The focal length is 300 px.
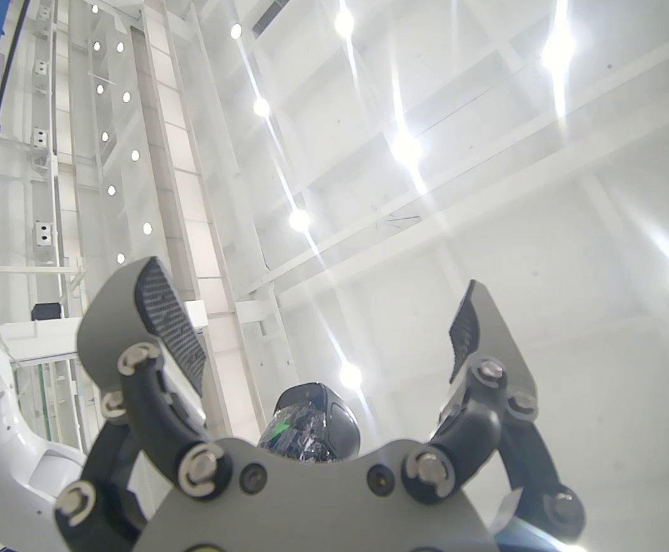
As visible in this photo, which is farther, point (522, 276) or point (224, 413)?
point (224, 413)

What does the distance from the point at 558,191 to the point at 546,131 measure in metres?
0.782

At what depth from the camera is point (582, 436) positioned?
379.9 centimetres

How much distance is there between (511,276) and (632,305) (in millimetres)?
1307

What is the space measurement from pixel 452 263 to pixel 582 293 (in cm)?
152.7

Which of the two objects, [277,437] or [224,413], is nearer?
[277,437]

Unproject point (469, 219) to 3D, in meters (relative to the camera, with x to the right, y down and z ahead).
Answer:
(1.834, -0.774, 4.169)

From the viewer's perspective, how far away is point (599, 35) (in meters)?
3.153

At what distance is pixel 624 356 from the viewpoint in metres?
3.495

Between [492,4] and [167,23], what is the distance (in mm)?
6470

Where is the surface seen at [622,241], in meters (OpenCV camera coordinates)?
(3.284, -0.390, 3.392)

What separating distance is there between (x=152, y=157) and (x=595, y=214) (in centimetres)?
732.0

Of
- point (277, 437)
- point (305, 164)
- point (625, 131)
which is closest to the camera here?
point (277, 437)

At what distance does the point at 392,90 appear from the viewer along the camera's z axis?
429.2cm

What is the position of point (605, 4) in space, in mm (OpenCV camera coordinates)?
(3116, -3096, 3022)

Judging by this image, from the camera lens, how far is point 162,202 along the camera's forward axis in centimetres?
577.7

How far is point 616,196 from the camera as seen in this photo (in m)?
3.370

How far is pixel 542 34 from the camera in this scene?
11.409 feet

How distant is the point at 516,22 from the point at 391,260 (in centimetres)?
338.1

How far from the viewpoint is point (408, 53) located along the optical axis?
412.0 cm

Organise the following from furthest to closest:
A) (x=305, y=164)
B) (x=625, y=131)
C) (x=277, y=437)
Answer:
(x=305, y=164) → (x=625, y=131) → (x=277, y=437)

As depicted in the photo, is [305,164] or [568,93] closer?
[568,93]

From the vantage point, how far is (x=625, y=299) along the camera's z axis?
3.442 metres
